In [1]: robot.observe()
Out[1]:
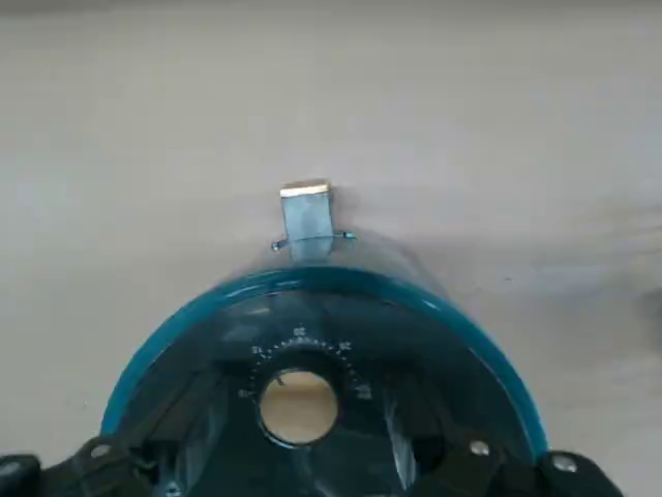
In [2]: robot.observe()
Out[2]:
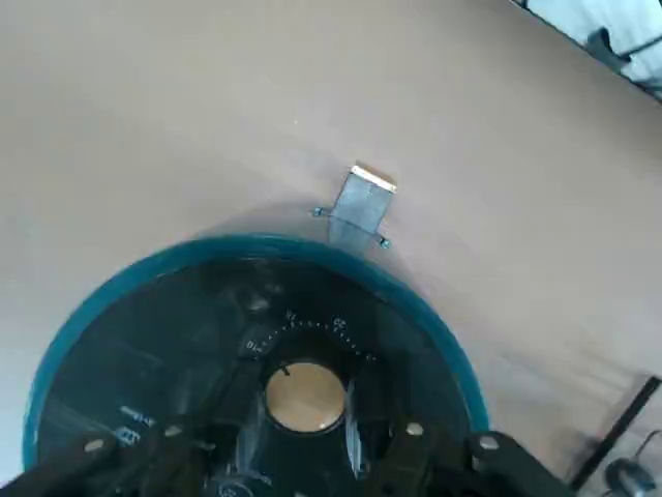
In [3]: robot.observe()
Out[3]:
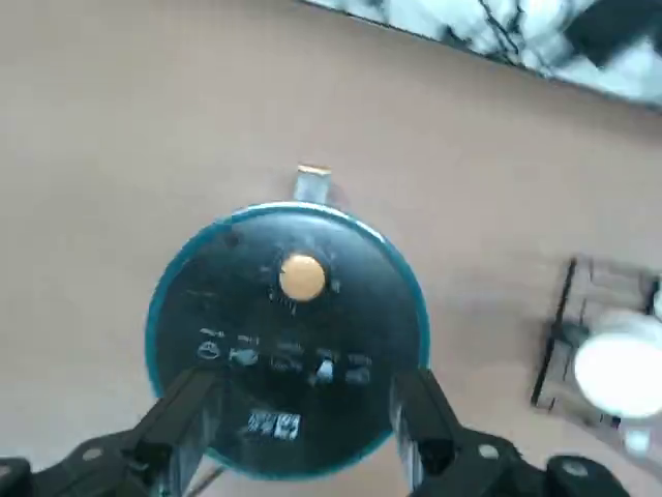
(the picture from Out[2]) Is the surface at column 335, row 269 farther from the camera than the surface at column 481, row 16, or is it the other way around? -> Seen from the camera, of the surface at column 335, row 269 and the surface at column 481, row 16 the further one is the surface at column 481, row 16.
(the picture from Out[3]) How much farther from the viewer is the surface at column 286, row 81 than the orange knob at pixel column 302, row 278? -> Measured from the camera, the surface at column 286, row 81 sits behind the orange knob at pixel column 302, row 278 by 26.7 centimeters.
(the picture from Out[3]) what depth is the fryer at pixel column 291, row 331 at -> Relative to the camera, the fryer at pixel column 291, row 331 sits at a depth of 29.1 centimeters.
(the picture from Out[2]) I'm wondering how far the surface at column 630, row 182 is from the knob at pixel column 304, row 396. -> The 3D distance between the knob at pixel column 304, row 396 and the surface at column 630, row 182 comes to 43.4 centimeters.
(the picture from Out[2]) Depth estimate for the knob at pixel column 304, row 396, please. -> The depth of the knob at pixel column 304, row 396 is 14.9 centimeters.
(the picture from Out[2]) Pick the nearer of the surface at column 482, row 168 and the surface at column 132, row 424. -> Depth-wise, of the surface at column 482, row 168 and the surface at column 132, row 424, the nearer is the surface at column 132, row 424.
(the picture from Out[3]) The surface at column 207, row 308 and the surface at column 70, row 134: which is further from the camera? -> Out of the surface at column 207, row 308 and the surface at column 70, row 134, the one further from the camera is the surface at column 70, row 134.
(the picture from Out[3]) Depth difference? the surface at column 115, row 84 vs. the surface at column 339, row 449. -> Relative to the surface at column 339, row 449, the surface at column 115, row 84 is further back by 22.4 centimeters.
